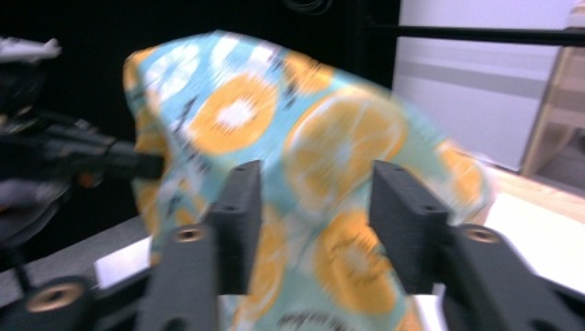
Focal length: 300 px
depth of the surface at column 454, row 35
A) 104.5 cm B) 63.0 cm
A

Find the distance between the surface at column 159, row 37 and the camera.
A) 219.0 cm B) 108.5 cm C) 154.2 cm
B

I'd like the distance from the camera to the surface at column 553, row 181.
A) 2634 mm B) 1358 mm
B

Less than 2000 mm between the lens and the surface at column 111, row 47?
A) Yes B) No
A

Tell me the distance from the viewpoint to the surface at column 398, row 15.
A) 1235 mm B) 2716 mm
A

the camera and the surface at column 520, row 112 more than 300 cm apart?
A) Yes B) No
B

